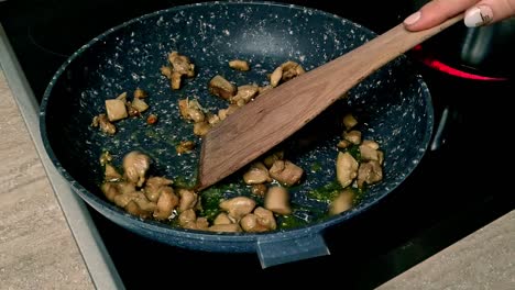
**Question:** Planning a pinch grasp on the browned chicken piece at (238, 207): how wide is it (centimetres)? Answer in a sentence.
**Answer:** To fit around the browned chicken piece at (238, 207), the fingers should spread 1.7 centimeters.

**Question:** How long do you think the pan handle at (291, 249) is (centimetres)? Answer in a sentence.
**Answer:** The estimate for the length of the pan handle at (291, 249) is 4.2 centimeters.

**Question:** Which is at less depth: the wooden spatula or the pan handle at (291, 249)? Answer in a sentence.
**Answer:** Between the pan handle at (291, 249) and the wooden spatula, the nearer to the camera turns out to be the pan handle.

**Question:** So how far away from us is the browned chicken piece at (238, 207) in this picture (centimetres)? Answer in a sentence.
**Answer:** The z-distance from the camera to the browned chicken piece at (238, 207) is 59.1 centimeters.

